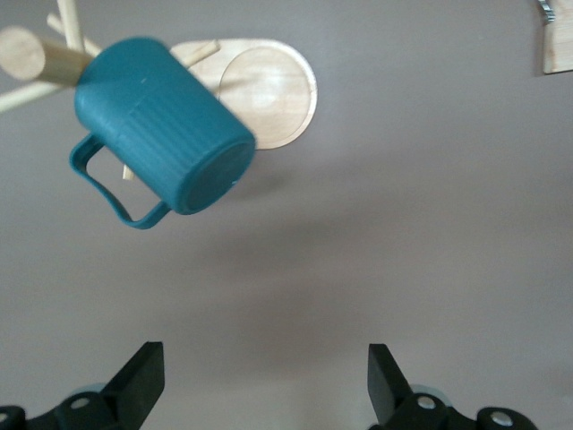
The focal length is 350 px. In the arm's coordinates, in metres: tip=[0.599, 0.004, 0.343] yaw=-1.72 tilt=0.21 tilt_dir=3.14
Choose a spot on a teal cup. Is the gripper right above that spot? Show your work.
Teal cup: at (144, 107)
Spot straight below the gripper: (273, 191)
Gap right in the picture ≈ -0.073 m
Gap up in the picture ≈ 0.112 m
Picture right, in the arm's axes = (cos(yaw), sin(yaw)) = (cos(-1.72), sin(-1.72)) = (-0.149, -0.989)
Picture up, in the arm's axes = (-sin(yaw), cos(yaw)) = (0.989, -0.149)
Move = gap right × picture right + gap up × picture up = -0.073 × (-0.149, -0.989) + 0.112 × (0.989, -0.149) = (0.122, 0.056) m
Target = tip + move = (0.599, 0.004) + (0.122, 0.056) = (0.721, 0.060) m
Length of the move = √(0.122² + 0.056²) = 0.134 m
Lined up (within 0.02 m)? 0.134 ≥ 0.02, so no
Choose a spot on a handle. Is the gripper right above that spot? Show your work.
Handle: at (90, 145)
Spot straight below the gripper: (273, 191)
Gap right in the picture ≈ -0.125 m
Gap up in the picture ≈ 0.088 m
Picture right, in the arm's axes = (cos(yaw), sin(yaw)) = (cos(-1.72), sin(-1.72)) = (-0.149, -0.989)
Picture up, in the arm's axes = (-sin(yaw), cos(yaw)) = (0.989, -0.149)
Move = gap right × picture right + gap up × picture up = -0.125 × (-0.149, -0.989) + 0.088 × (0.989, -0.149) = (0.106, 0.111) m
Target = tip + move = (0.599, 0.004) + (0.106, 0.111) = (0.705, 0.115) m
Length of the move = √(0.106² + 0.111²) = 0.153 m
Lined up (within 0.02 m)? 0.153 ≥ 0.02, so no
